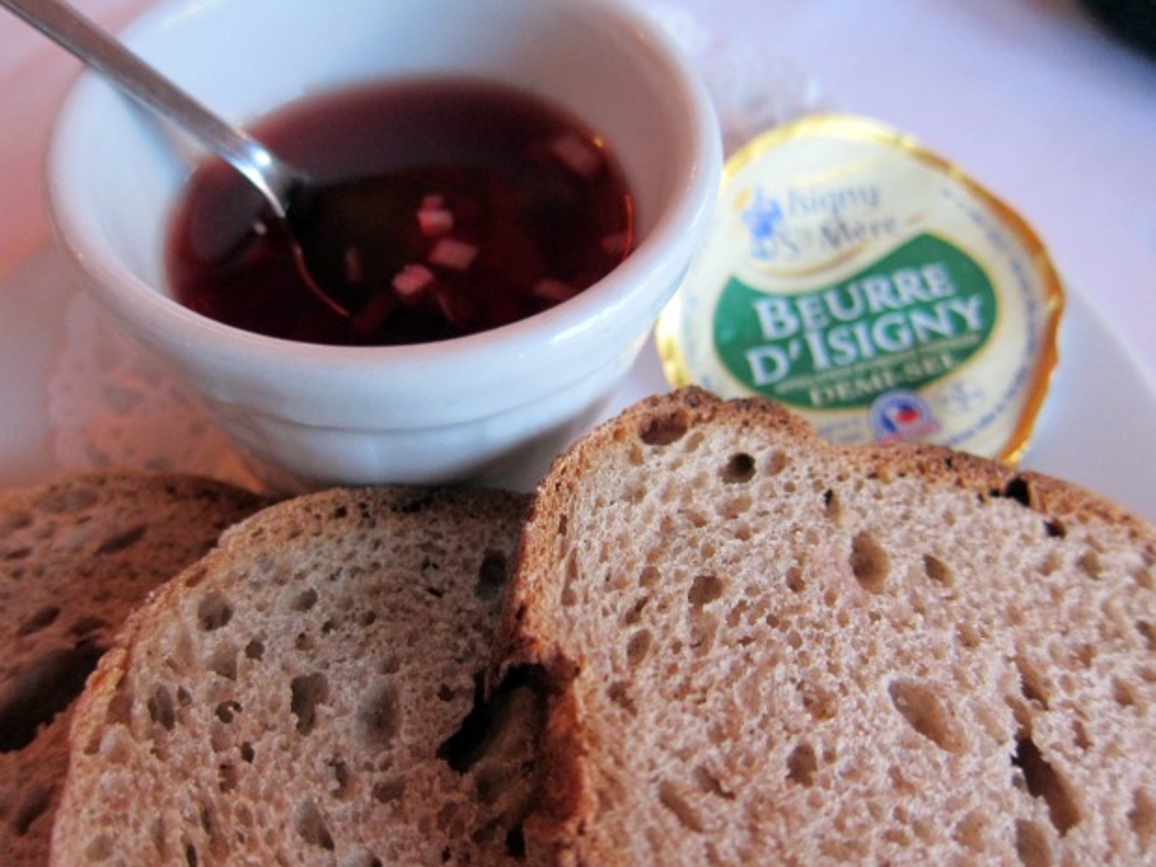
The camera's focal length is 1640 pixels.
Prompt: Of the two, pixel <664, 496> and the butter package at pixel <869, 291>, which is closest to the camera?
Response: The closer one is pixel <664, 496>.

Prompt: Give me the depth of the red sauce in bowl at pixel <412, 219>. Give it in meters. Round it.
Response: 0.18 m, roughly.

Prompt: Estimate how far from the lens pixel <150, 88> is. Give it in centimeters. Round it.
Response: 17 cm.

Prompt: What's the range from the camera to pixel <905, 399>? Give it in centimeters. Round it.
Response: Its depth is about 20 cm.

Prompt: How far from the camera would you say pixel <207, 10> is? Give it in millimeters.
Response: Close to 175 mm.

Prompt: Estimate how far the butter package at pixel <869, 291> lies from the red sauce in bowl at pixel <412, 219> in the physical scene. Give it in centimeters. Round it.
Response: Straight line: 6 cm.

